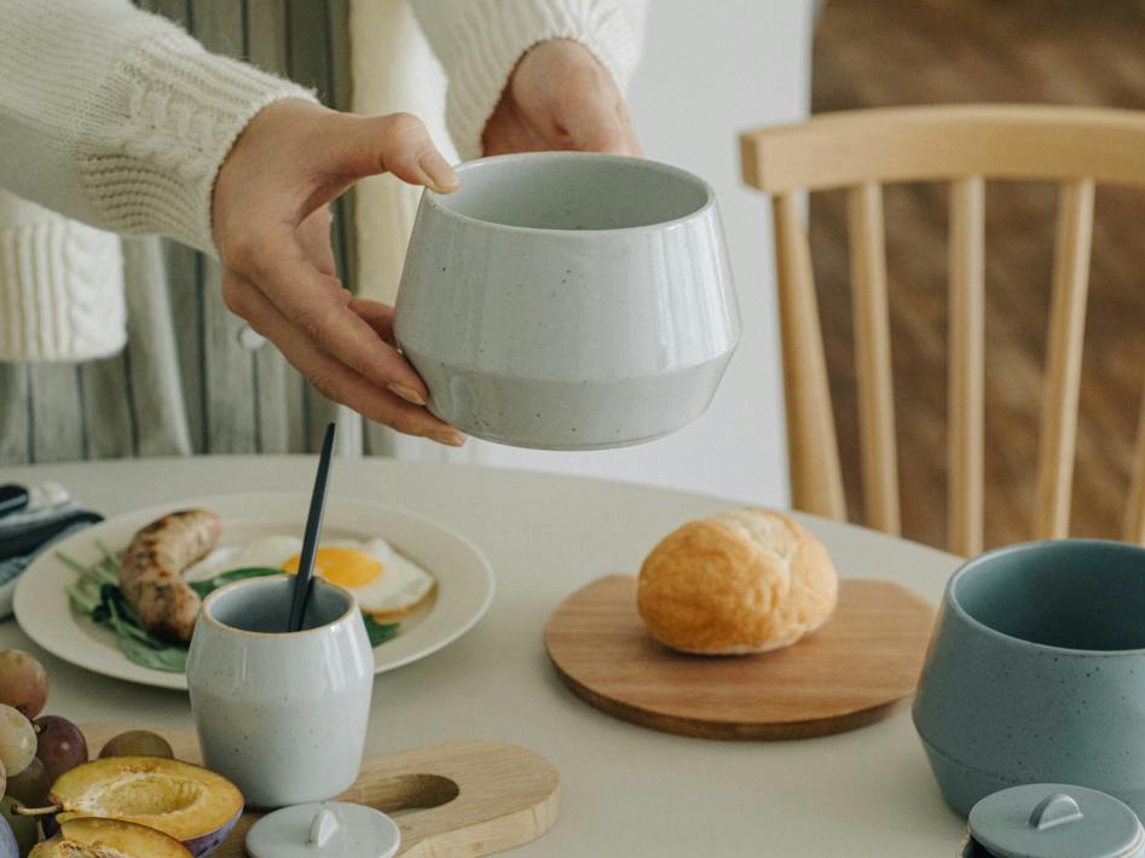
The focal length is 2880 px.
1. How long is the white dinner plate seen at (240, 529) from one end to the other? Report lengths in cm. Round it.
About 25cm
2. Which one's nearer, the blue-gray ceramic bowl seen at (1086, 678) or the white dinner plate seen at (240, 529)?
The blue-gray ceramic bowl
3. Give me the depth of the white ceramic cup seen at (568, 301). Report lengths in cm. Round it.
About 122cm
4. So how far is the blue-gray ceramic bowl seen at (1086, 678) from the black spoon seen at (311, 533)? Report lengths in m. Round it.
About 0.35m
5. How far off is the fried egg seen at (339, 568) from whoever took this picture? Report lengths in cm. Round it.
About 155cm
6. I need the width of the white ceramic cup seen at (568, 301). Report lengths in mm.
About 145mm
